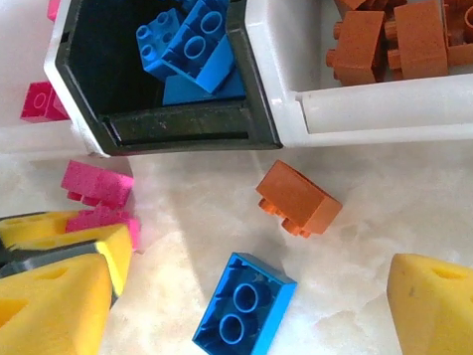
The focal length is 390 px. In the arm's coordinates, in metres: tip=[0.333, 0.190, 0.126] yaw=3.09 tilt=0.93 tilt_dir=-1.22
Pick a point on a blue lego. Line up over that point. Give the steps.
Blue lego: at (242, 316)
Going straight down, the gripper lands at: (359, 278)
Gap right in the picture ~ -0.052 m
Gap up in the picture ~ -0.017 m
Picture right, in the arm's axes = (cos(yaw), sin(yaw)) = (cos(3.09), sin(3.09)) = (-0.999, 0.052)
Picture up, in the arm's axes = (-sin(yaw), cos(yaw)) = (-0.052, -0.999)
Move = gap right * picture right + gap up * picture up = -0.052 * (-0.999, 0.052) + (-0.017) * (-0.052, -0.999) = (0.053, 0.014) m
Goal = tip + move = (0.333, 0.190) + (0.053, 0.014) = (0.386, 0.204) m
Distance to move = sqrt(0.053**2 + 0.014**2) = 0.055 m
Lined up before the move (within 0.02 m)? 0.055 >= 0.02, so no
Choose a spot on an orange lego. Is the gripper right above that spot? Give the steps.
Orange lego: at (299, 198)
Going straight down, the gripper lands at: (359, 278)
Gap right in the picture ~ -0.017 m
Gap up in the picture ~ 0.034 m
Picture right, in the arm's axes = (cos(yaw), sin(yaw)) = (cos(3.09), sin(3.09)) = (-0.999, 0.052)
Picture up, in the arm's axes = (-sin(yaw), cos(yaw)) = (-0.052, -0.999)
Move = gap right * picture right + gap up * picture up = -0.017 * (-0.999, 0.052) + 0.034 * (-0.052, -0.999) = (0.015, -0.035) m
Goal = tip + move = (0.333, 0.190) + (0.015, -0.035) = (0.348, 0.155) m
Distance to move = sqrt(0.015**2 + (-0.035)**2) = 0.038 m
Lined up (within 0.02 m)? 0.038 >= 0.02, so no
